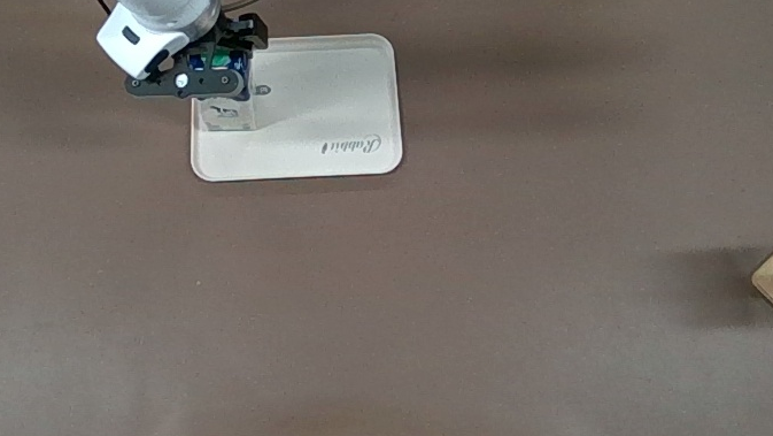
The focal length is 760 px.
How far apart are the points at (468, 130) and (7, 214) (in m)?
0.676
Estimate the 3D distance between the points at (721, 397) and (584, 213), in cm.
28.2
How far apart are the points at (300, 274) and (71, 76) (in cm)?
46.0
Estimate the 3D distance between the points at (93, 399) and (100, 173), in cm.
30.8
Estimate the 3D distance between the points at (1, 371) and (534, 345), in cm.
70.9
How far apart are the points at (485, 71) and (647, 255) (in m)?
0.341
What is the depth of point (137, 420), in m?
0.985
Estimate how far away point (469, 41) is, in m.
1.162
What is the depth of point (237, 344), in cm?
101.4
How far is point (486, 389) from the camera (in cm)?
98.9
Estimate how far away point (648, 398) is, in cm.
97.8
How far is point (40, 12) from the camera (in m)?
1.197
